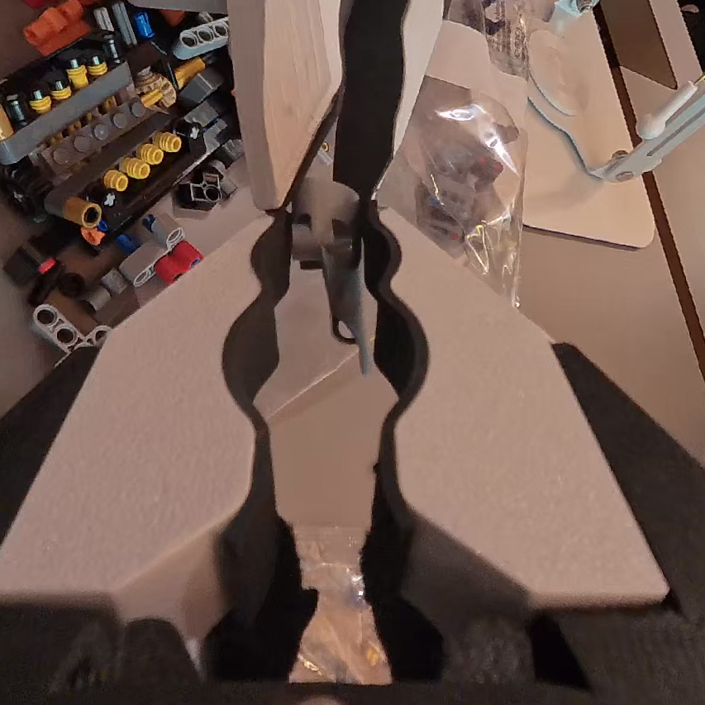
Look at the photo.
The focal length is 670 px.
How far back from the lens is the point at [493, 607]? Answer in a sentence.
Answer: The range from the camera to the point at [493, 607] is 6.9 cm.
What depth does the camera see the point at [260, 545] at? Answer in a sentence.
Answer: Along the camera's viewing axis, the point at [260, 545] is 8.0 cm out.
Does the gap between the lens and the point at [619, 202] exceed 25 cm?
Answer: yes
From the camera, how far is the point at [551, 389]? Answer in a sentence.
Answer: The camera is separated from the point at [551, 389] by 8.9 cm.
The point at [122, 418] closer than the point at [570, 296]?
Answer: yes
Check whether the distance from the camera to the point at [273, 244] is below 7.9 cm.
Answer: no
